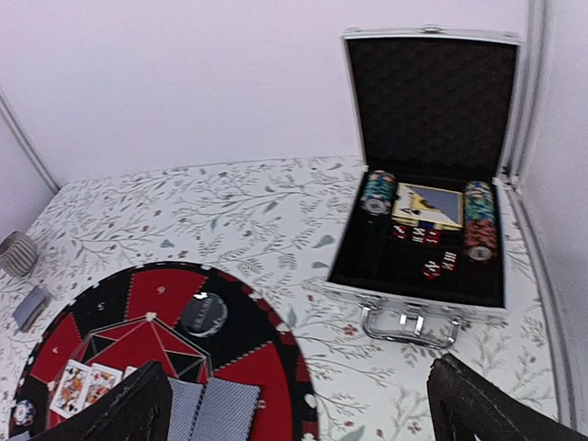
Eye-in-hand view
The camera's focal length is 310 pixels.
Question: I want to know how far the surface at column 540, row 73 is from the camera.
Answer: 12 inches

Question: I'd like the distance from the camera to the surface at column 77, row 231.
Answer: 23 inches

Question: I'd like the distance from the camera to the surface at column 219, row 57.
Answer: 18 inches

Question: depth from camera for the surface at column 482, row 118
Answer: 13 inches

Question: In this photo, does the surface at column 80, row 313 lie less than 25 inches from the point the shot was taken from? Return a boolean.
Answer: true

Question: What depth does the camera see the surface at column 172, row 235 at?
Answer: 19 inches

Question: I'm checking: the surface at column 436, row 202 further than 8 inches from the camera? Return a boolean.
Answer: true

